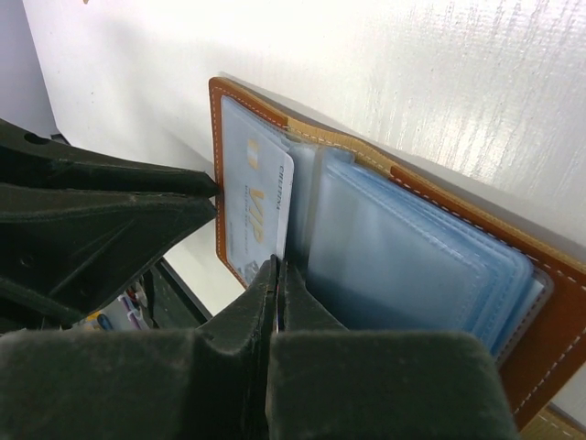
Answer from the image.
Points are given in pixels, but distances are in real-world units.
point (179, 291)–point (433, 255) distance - 27.7 cm.
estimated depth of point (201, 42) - 16.2 cm.
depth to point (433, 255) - 8.8 cm.
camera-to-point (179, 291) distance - 32.2 cm.
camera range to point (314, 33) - 11.1 cm.
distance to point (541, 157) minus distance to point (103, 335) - 4.0 cm.
